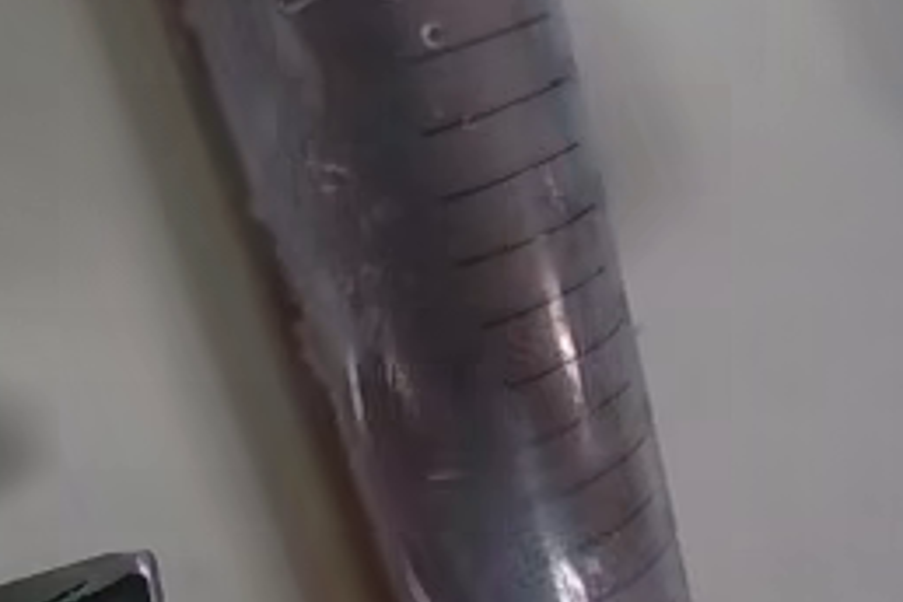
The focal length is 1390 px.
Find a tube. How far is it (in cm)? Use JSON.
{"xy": [435, 271], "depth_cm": 10.2}
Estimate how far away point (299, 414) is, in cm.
11.7
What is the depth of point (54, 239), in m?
0.10
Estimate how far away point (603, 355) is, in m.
0.11
